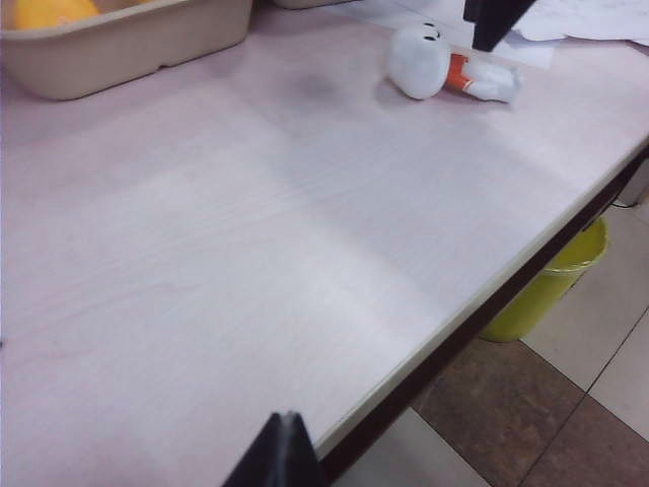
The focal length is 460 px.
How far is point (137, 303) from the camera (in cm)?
18.9
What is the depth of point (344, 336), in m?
0.185
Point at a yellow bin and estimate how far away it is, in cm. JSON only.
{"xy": [553, 286], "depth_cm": 80.7}
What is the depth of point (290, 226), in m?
0.221
